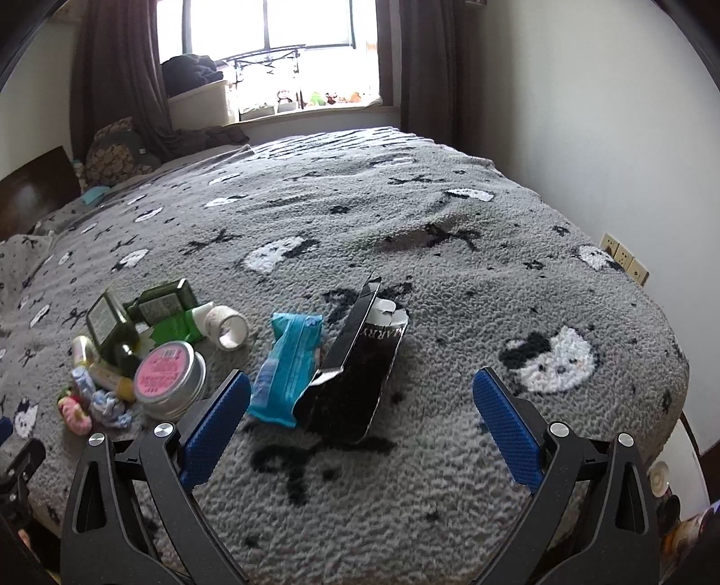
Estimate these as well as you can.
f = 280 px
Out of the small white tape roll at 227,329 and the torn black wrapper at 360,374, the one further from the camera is the small white tape roll.
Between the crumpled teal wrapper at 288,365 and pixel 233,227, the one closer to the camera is the crumpled teal wrapper at 288,365.
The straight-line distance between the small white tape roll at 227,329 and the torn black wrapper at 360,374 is 11.8 centimeters.
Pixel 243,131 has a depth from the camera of 132.7 centimeters.
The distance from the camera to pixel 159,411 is 15.0 centimeters.
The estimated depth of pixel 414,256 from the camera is 30.9 centimeters.
